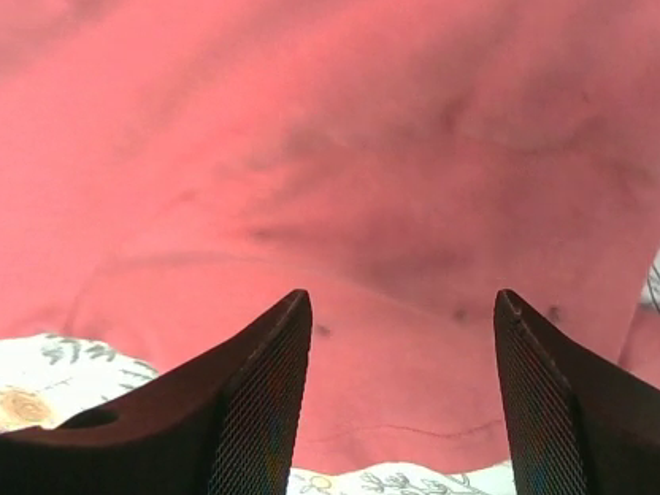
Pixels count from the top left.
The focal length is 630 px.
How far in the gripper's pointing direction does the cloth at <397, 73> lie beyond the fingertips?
5.2 cm
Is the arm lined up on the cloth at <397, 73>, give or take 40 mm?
yes
